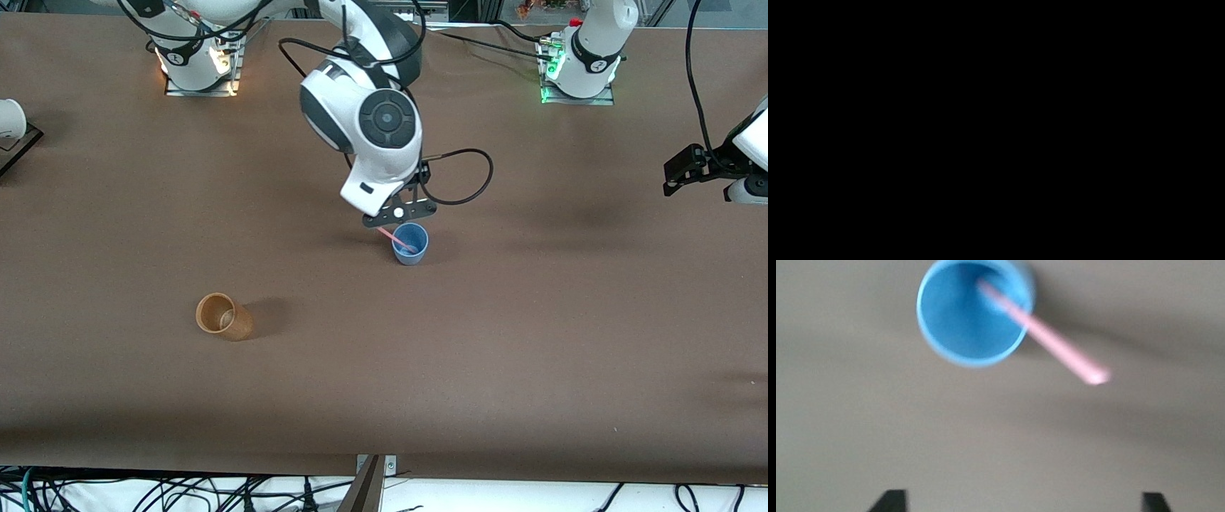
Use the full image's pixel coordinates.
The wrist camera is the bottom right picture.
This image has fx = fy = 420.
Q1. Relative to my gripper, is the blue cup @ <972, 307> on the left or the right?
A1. Left.

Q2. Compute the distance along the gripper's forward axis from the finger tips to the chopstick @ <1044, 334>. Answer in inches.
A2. About 4.6 in.

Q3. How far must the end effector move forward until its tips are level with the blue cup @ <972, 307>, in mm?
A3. About 229 mm.

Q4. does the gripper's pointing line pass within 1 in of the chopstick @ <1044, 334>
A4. No.

